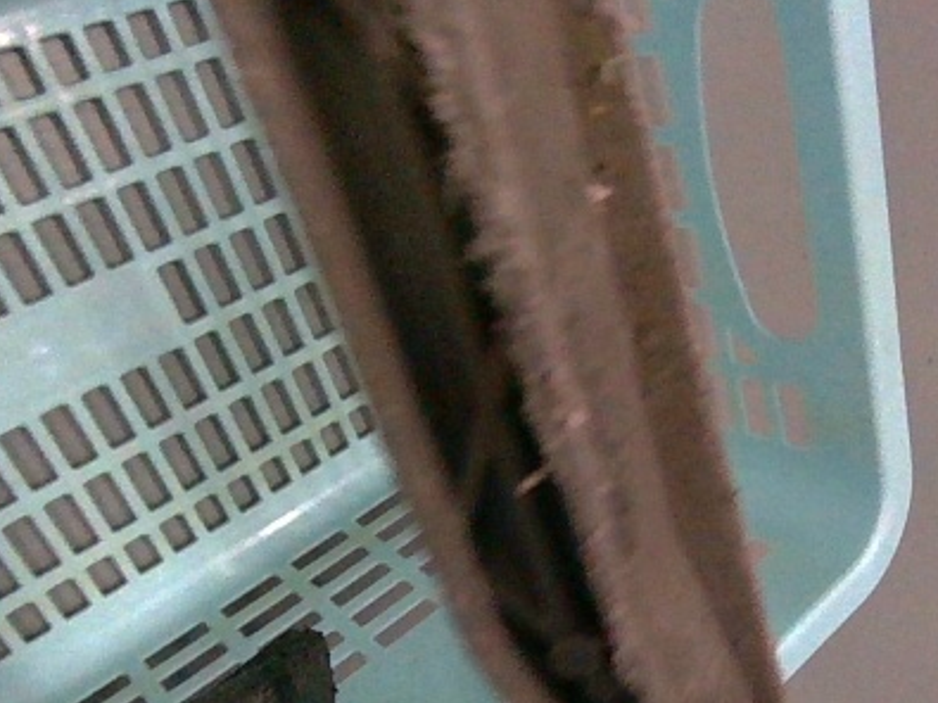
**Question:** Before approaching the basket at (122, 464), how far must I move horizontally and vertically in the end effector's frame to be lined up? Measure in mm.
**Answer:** left by 176; down by 93

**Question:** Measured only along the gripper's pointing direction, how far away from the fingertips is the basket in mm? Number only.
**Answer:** 199

